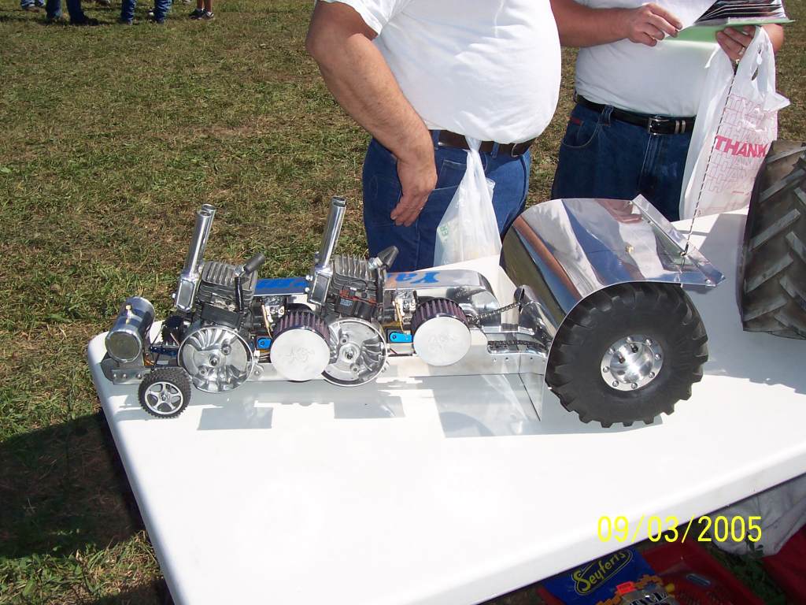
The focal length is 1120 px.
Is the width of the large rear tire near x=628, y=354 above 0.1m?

Yes.

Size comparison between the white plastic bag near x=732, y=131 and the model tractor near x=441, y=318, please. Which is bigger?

model tractor

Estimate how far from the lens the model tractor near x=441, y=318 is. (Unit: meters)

1.9

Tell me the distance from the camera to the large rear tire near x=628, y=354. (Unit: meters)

1.9

